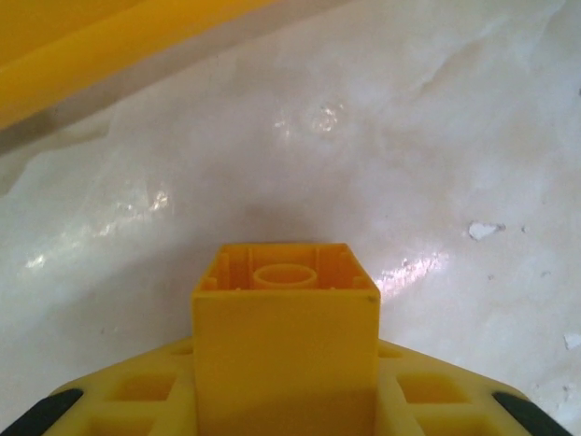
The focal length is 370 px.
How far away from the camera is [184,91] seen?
8.7 centimetres

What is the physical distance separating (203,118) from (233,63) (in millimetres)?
15

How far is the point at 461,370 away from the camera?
7.2 cm

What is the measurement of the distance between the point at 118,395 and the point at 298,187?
61 millimetres

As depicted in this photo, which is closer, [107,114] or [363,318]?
[363,318]

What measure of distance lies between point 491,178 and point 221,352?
0.292ft

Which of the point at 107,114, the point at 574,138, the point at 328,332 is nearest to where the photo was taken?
the point at 328,332

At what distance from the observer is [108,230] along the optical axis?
89 millimetres

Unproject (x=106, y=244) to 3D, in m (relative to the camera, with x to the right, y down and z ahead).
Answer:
(-0.045, 0.006, 0.089)

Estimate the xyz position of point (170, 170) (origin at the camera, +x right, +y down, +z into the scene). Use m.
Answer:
(-0.029, -0.012, 0.089)

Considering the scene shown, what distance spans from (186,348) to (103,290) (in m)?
0.028

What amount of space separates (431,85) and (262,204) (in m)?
0.055

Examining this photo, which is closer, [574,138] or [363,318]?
[363,318]

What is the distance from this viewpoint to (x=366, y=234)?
102 mm

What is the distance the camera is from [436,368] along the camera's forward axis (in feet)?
0.238

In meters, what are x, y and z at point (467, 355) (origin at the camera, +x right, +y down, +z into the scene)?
(0.056, 0.043, 0.115)

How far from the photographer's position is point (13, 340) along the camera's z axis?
0.089 meters

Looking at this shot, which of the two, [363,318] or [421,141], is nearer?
[363,318]

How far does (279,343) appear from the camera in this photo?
0.063 m

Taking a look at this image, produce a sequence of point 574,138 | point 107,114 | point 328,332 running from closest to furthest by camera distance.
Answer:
1. point 328,332
2. point 107,114
3. point 574,138

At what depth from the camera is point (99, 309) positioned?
3.60 inches

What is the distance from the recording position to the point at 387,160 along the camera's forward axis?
9.9 cm

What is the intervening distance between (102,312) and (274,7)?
0.086 meters
